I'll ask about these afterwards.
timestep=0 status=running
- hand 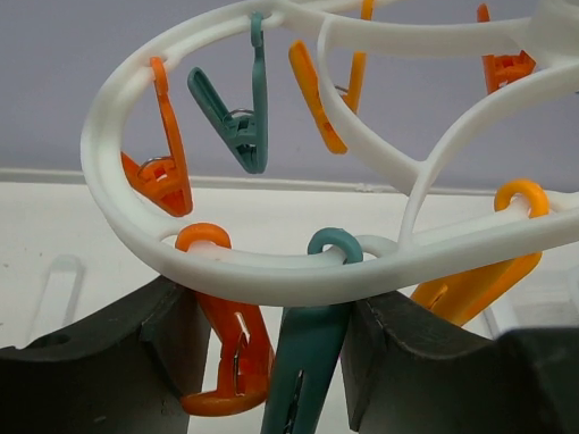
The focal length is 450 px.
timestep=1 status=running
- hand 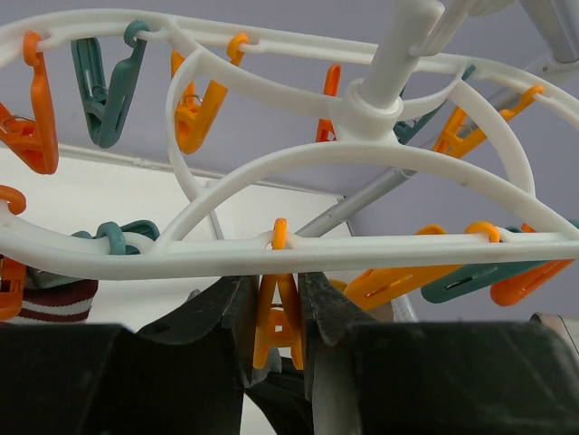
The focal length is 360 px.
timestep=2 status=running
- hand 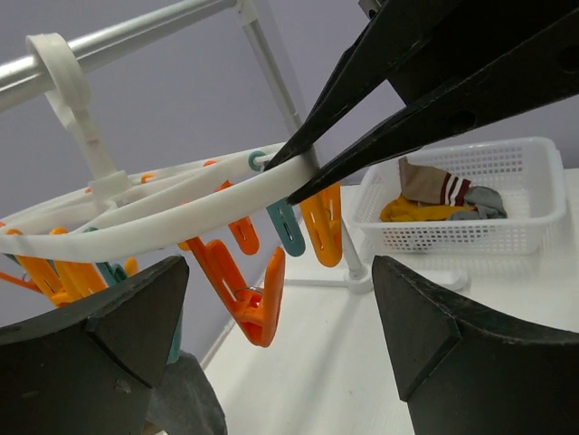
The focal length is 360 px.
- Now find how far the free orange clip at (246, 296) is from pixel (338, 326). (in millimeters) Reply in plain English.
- The distance is about 504 mm.
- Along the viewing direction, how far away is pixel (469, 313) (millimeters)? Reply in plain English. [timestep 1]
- 713 mm from the camera.
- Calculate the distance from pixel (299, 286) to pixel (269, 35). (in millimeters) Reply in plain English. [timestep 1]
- roughly 133 mm
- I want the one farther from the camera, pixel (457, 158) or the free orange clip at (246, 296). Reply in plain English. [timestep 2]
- My answer is pixel (457, 158).
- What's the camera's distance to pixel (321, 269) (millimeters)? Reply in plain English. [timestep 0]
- Depth: 106 mm.
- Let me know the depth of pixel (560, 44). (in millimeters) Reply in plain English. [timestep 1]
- Approximately 226 mm.
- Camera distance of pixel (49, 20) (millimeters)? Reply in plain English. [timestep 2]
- 471 mm, roughly.
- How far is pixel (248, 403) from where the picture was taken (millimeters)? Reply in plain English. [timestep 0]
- About 120 mm from the camera.
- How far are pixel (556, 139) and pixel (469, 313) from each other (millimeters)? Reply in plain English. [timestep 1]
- Best guess: 361 mm.
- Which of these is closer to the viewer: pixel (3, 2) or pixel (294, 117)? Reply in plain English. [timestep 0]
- I'd say pixel (3, 2).
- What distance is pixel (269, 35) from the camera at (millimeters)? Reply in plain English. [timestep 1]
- Around 177 mm.
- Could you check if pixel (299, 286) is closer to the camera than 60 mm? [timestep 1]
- No
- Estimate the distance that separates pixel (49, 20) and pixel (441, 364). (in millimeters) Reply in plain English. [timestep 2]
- ~612 mm
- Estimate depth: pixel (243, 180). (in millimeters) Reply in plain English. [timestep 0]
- 667 mm.
